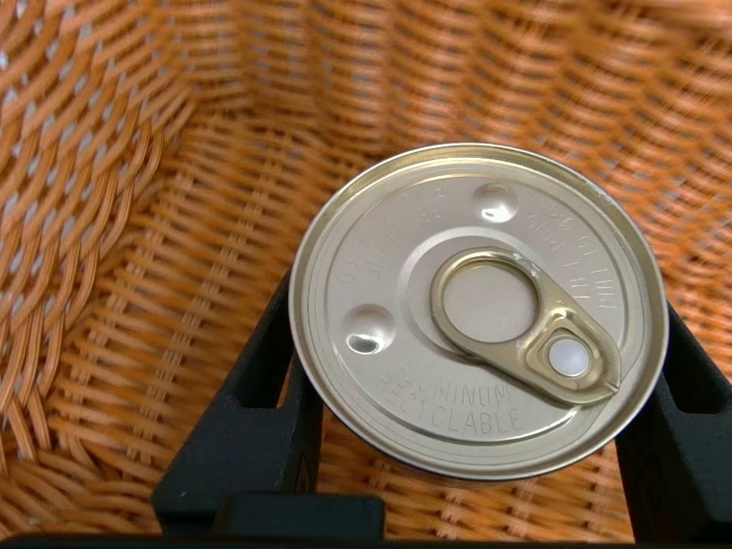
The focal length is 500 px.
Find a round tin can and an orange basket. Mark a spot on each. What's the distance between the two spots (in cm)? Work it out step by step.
Round tin can: at (460, 203), depth ≈ 9.7 cm
Orange basket: at (152, 128), depth ≈ 15.5 cm
Offset in the image plane ≈ 9.7 cm
Depth offset = 15.5 - 9.7 = 5.8 cm
Total distance = √(offset in the image plane² + depth offset²) = √(9.7² + 5.8²) = 11.3 cm
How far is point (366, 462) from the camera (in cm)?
15.3
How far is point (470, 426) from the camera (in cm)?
7.9
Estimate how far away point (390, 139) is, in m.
0.171
